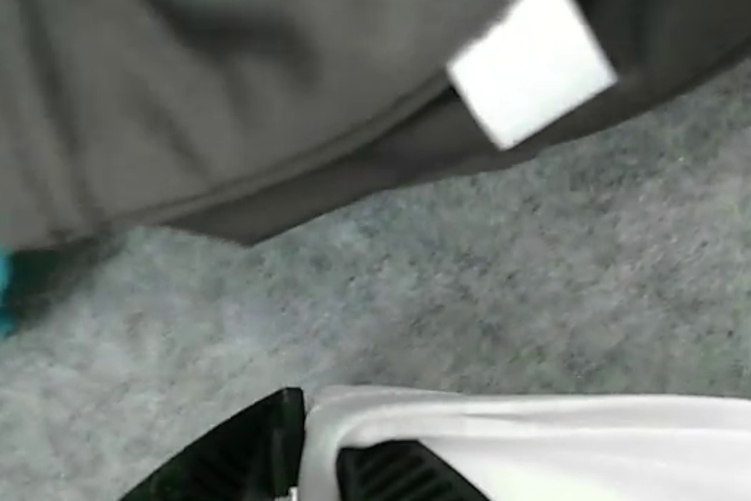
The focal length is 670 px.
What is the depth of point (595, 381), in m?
0.152
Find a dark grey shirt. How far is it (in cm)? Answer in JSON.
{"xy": [172, 72], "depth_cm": 8.6}
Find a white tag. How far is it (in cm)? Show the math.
Position in the image: (531, 58)
Edges: (500, 19), (560, 115)
Size in pixels = sqrt((560 - 500)**2 + (115 - 19)**2) = 113 px
Actual size ~ 1.3 cm
Depth = focal length * actual size / size in pixels = 670 * 1.3 / 113 = 7.7 cm
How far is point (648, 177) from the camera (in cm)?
14.0
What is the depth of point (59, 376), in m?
0.146
